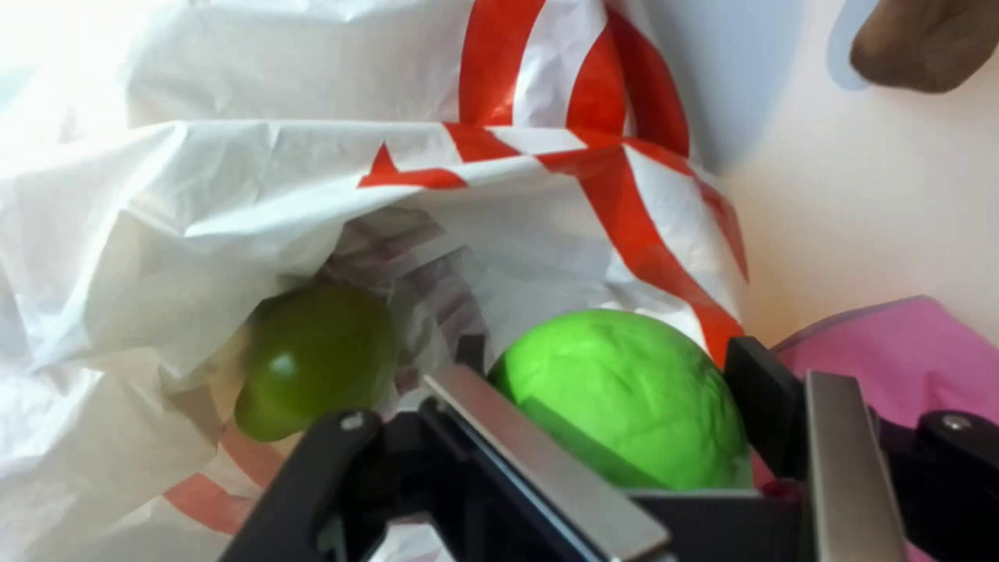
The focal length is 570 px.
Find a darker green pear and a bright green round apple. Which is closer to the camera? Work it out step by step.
Darker green pear: pixel (321, 363), depth ≈ 24.6 cm
Bright green round apple: pixel (624, 397), depth ≈ 12.3 cm
Depths: 12.3 < 24.6
Answer: bright green round apple
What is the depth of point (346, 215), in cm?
16.1
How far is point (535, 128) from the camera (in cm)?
20.2
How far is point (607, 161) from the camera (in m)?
0.193
